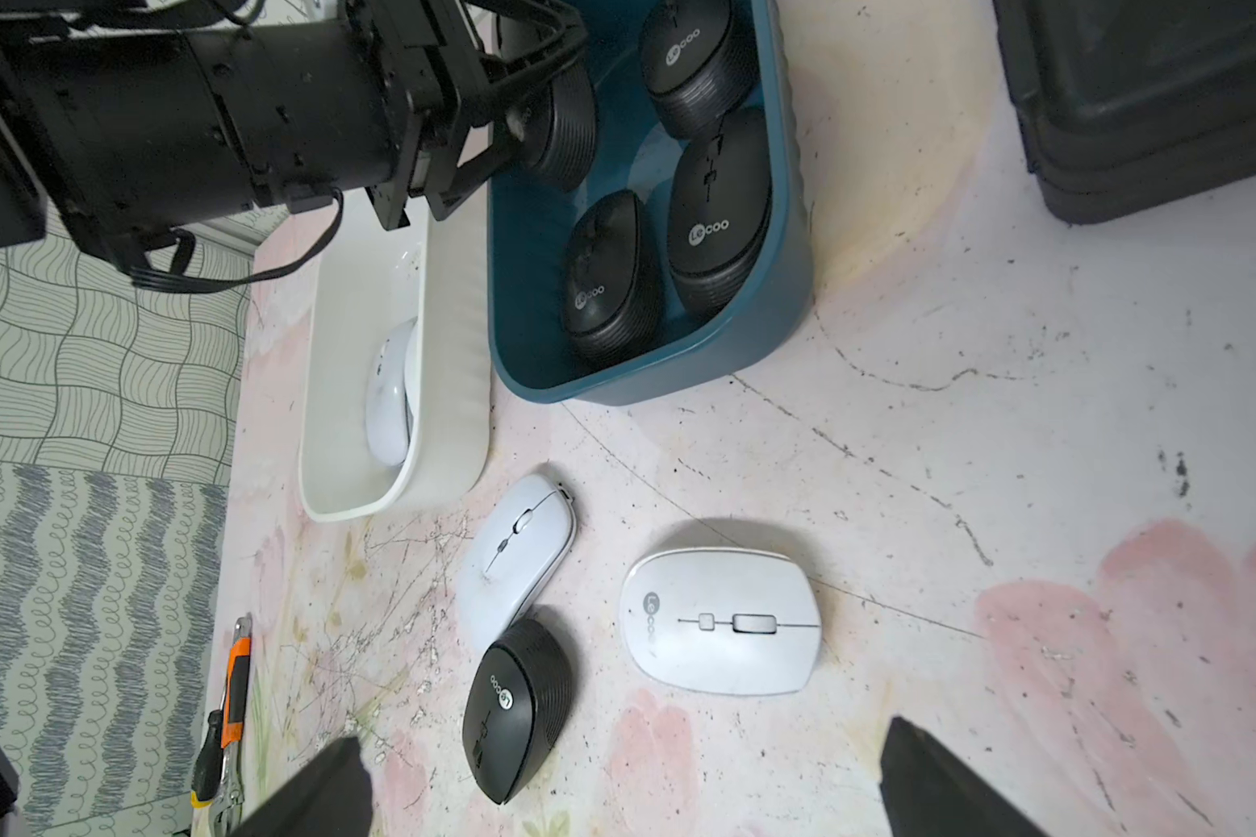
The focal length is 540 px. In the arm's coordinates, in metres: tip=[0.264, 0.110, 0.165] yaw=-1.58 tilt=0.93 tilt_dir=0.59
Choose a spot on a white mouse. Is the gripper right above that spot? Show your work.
White mouse: pixel (718, 610)
Going straight down, the gripper lands at: (861, 679)
Gap right in the picture ≈ -0.046 m
Gap up in the picture ≈ 0.024 m
Picture right, in the arm's axes = (cos(yaw), sin(yaw)) = (cos(-1.58), sin(-1.58)) = (-0.009, -1.000)
Picture up, in the arm's axes = (-sin(yaw), cos(yaw)) = (1.000, -0.009)
Move = gap right × picture right + gap up × picture up = -0.046 × (-0.009, -1.000) + 0.024 × (1.000, -0.009) = (0.024, 0.046) m
Goal = tip + move = (0.264, 0.110) + (0.024, 0.046) = (0.288, 0.156) m
Length of the move = √(0.024² + 0.046²) = 0.052 m
Lined up (within 0.02 m)? 0.052 ≥ 0.02, so no
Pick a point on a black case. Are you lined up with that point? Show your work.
Black case: pixel (1180, 86)
Going straight down, the gripper lands at: (861, 679)
Gap right in the picture ≈ 0.107 m
Gap up in the picture ≈ 0.140 m
Picture right, in the arm's axes = (cos(yaw), sin(yaw)) = (cos(-1.58), sin(-1.58)) = (-0.009, -1.000)
Picture up, in the arm's axes = (-sin(yaw), cos(yaw)) = (1.000, -0.009)
Move = gap right × picture right + gap up × picture up = 0.107 × (-0.009, -1.000) + 0.140 × (1.000, -0.009) = (0.139, -0.108) m
Goal = tip + move = (0.264, 0.110) + (0.139, -0.108) = (0.403, 0.002) m
Length of the move = √(0.139² + (-0.108)²) = 0.176 m
Lined up (within 0.02 m)? 0.176 ≥ 0.02, so no
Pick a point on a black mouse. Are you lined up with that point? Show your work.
Black mouse: pixel (610, 308)
Going straight down, the gripper lands at: (861, 679)
Gap right in the picture ≈ -0.096 m
Gap up in the picture ≈ 0.164 m
Picture right, in the arm's axes = (cos(yaw), sin(yaw)) = (cos(-1.58), sin(-1.58)) = (-0.009, -1.000)
Picture up, in the arm's axes = (-sin(yaw), cos(yaw)) = (1.000, -0.009)
Move = gap right × picture right + gap up × picture up = -0.096 × (-0.009, -1.000) + 0.164 × (1.000, -0.009) = (0.165, 0.095) m
Goal = tip + move = (0.264, 0.110) + (0.165, 0.095) = (0.429, 0.205) m
Length of the move = √(0.165² + 0.095²) = 0.190 m
Lined up (within 0.02 m)? 0.190 ≥ 0.02, so no
